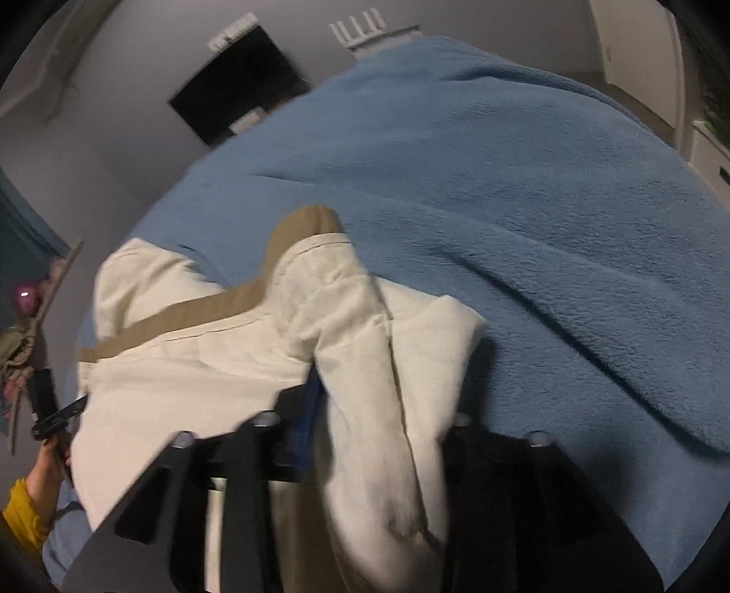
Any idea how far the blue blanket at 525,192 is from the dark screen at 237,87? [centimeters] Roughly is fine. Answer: 165
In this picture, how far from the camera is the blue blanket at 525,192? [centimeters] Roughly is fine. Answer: 14
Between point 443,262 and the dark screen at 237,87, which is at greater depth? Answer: dark screen at 237,87
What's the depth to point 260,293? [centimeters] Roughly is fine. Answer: 16
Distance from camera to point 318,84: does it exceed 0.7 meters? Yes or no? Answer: Yes.
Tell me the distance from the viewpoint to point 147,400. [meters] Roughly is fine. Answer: 0.13
